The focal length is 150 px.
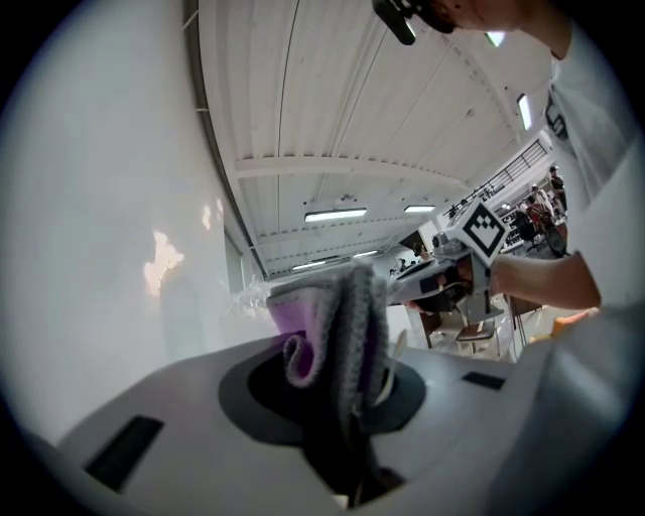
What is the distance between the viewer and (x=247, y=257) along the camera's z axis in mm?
2860

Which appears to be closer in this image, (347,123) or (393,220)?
(347,123)

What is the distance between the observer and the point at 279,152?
1.485 meters

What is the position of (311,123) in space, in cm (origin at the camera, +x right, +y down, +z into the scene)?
(-9.3, -136.4, 125.3)

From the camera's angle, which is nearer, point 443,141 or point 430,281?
point 430,281

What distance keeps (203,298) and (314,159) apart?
70.74 inches

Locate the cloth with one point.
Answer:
(342, 328)

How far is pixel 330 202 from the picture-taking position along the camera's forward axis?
2.675 m

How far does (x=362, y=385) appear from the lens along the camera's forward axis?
76 millimetres

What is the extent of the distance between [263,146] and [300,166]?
0.467m

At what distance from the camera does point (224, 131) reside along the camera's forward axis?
933 mm

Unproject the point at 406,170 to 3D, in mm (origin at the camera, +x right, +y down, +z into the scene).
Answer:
(1419, -1437, 2132)

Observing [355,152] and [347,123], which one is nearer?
[347,123]

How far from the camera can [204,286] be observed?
2.496ft

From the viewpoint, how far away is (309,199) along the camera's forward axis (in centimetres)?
244.3

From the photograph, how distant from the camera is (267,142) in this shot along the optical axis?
1.323 m

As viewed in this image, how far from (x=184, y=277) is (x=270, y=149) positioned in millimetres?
1526

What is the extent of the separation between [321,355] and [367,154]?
2.353m
